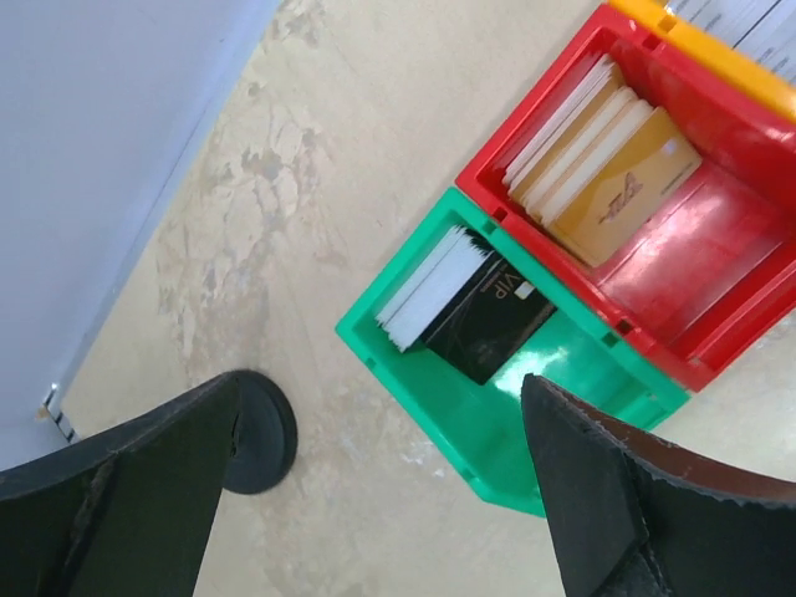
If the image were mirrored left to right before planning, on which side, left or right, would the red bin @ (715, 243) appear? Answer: Left
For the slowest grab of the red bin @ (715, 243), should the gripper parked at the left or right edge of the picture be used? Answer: Left
